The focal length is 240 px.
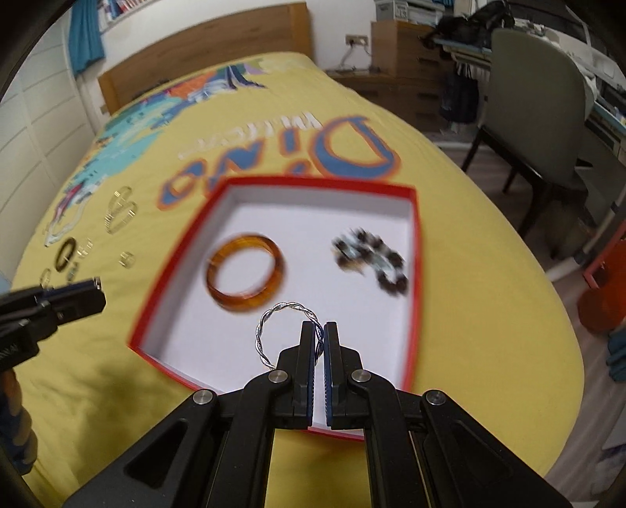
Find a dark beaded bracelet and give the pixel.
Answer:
(372, 260)

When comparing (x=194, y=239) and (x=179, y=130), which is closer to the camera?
(x=194, y=239)

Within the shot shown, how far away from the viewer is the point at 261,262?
0.22 metres

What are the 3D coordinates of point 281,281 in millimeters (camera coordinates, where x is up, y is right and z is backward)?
(-12, -31, -204)

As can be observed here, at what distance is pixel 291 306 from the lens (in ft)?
0.62

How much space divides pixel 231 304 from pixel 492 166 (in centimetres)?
170.1

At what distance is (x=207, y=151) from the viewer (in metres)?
0.36

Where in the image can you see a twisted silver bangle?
(288, 332)

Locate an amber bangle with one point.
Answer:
[245, 279]

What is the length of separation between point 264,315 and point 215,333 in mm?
46

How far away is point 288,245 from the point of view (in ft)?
0.74

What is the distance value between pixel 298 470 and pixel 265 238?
194mm

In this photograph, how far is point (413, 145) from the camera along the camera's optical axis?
34.2 centimetres

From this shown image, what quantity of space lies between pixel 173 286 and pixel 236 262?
0.07m

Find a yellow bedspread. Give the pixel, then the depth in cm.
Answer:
(470,293), 17.8 cm

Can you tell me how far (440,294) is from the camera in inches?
7.09

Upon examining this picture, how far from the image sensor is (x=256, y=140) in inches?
14.16

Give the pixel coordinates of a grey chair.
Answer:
(536, 113)

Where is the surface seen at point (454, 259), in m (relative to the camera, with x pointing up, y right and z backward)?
(0.007, 0.126, -0.199)

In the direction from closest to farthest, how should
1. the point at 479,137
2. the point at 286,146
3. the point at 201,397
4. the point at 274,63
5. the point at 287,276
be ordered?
the point at 201,397 < the point at 287,276 < the point at 286,146 < the point at 479,137 < the point at 274,63

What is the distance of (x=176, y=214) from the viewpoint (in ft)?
0.89

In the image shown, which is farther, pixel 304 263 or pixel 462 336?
pixel 304 263
